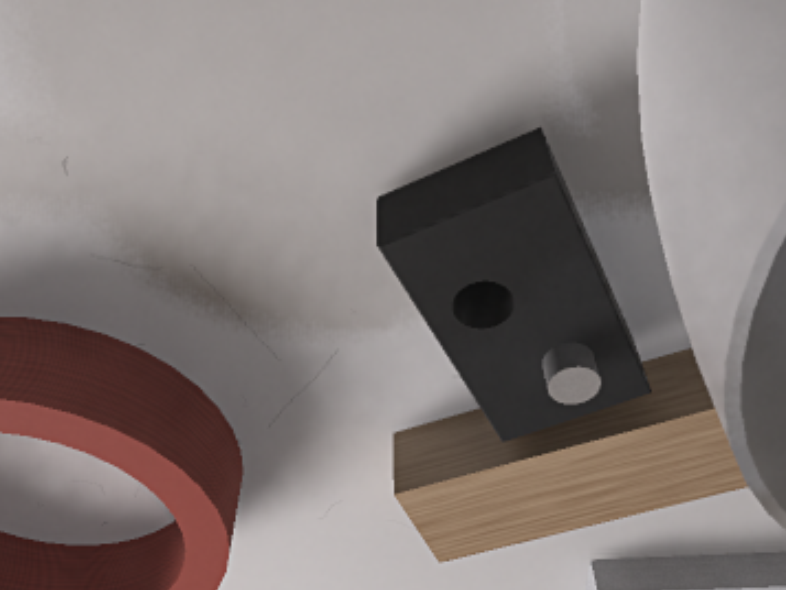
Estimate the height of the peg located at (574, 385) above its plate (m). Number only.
0.007
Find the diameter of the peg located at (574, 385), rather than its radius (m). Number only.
0.011
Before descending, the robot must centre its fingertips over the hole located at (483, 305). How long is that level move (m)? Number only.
0.029
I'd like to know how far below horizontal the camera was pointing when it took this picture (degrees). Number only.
51
